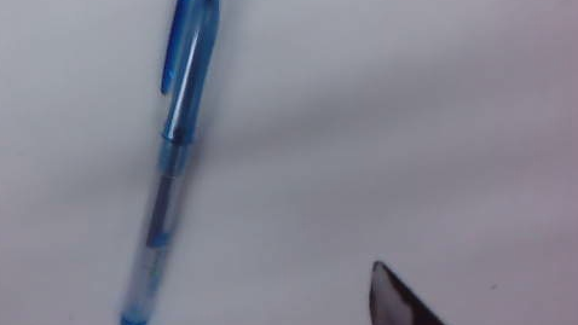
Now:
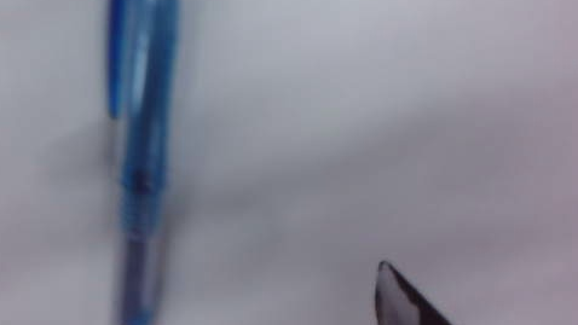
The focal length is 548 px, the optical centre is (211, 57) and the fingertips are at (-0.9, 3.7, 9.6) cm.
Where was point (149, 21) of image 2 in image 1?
[198, 29]
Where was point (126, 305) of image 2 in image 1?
[151, 228]
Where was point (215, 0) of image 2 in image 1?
[243, 22]
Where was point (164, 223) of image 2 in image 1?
[190, 162]
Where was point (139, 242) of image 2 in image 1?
[169, 178]
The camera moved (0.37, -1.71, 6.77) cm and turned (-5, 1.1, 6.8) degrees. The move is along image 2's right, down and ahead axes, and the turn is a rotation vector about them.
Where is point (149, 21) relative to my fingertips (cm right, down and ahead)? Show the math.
Match in image 1: (198, 29)
Lens distortion: small
With the camera's turn undone = (198, 29) rotated by (5, -1.1, -6.8) degrees = (181, -17)
Shift in y = -17 − 21 = -38 px
Pixels from centre = -17 − 57 = -74 px
Depth = (focal length × move down − pixels from centre × move ahead) ÷ shift = (548 × (-1.71) − (-74) × 6.77) ÷ (-38) = (-937.08 − (-500.98)) ÷ (-38) = -436.1 ÷ (-38) = 11.5 cm
Right of the camera = (x − centre x) × depth ÷ focal length = (149 − 211) × 11.5 ÷ 548 = -1.3 cm
Down from the camera = (y − centre y) × depth ÷ focal length = (21 − 57) × 11.5 ÷ 548 = -0.8 cm
From the fingertips = (right, down, depth) − fingertips = (-1.3, -0.8, 11.5) − (-0.9, 3.7, 9.6) = (-0.4, -4.5, 1.9) cm
Between the fingers? no
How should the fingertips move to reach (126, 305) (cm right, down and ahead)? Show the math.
Match in image 1: (151, 228)
Lens distortion: small
With the camera's turn undone = (151, 228) rotated by (5, -1.1, -6.8) degrees = (159, 183)
Shift in y = 183 − 305 = -122 px
Pixels from centre = 183 − 57 = 126 px
Depth = (focal length × move down − pixels from centre × move ahead) ÷ shift = (548 × (-1.71) − 126 × 6.77) ÷ (-122) = (-937.08 − 853.02) ÷ (-122) = -1790.1 ÷ (-122) = 14.7 cm
Right of the camera = (x − centre x) × depth ÷ focal length = (126 − 211) × 14.7 ÷ 548 = -2.3 cm
Down from the camera = (y − centre y) × depth ÷ focal length = (305 − 57) × 14.7 ÷ 548 = 6.7 cm
From the fingertips = (right, down, depth) − fingertips = (-2.3, 6.7, 14.7) − (-0.9, 3.7, 9.6) = (-1.4, 3.0, 5.1) cm
Between the fingers? no
